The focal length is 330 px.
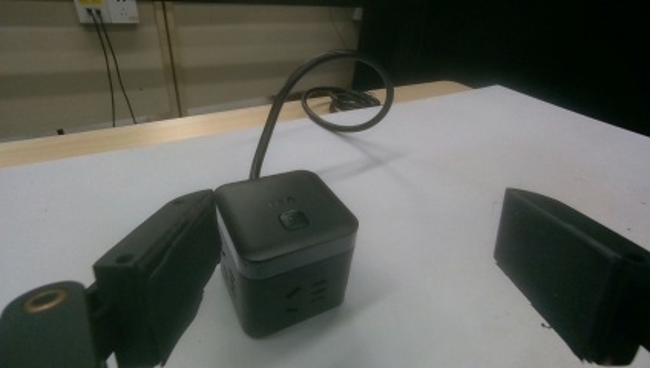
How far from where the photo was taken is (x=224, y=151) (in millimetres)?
314

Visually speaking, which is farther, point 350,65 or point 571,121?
point 350,65

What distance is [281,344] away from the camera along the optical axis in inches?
6.50

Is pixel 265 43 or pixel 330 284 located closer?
pixel 330 284

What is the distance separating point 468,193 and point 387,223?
0.306 ft

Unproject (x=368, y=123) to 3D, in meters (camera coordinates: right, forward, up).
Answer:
(0.046, 0.335, 0.060)

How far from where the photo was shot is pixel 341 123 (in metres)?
0.39

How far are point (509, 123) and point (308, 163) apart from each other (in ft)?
1.00

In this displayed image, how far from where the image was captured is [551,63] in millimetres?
824

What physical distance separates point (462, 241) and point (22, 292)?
0.888ft

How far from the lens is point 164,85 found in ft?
4.19

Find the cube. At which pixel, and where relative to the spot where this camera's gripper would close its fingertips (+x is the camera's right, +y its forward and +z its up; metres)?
(287, 246), offset (-0.026, 0.032, -0.021)

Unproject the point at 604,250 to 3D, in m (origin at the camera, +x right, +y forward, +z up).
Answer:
(0.053, 0.062, -0.013)

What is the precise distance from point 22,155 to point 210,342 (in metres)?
0.30

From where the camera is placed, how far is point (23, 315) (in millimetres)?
56

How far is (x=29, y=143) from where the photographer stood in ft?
1.10

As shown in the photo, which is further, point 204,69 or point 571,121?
point 204,69

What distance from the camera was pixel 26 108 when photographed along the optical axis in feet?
3.52
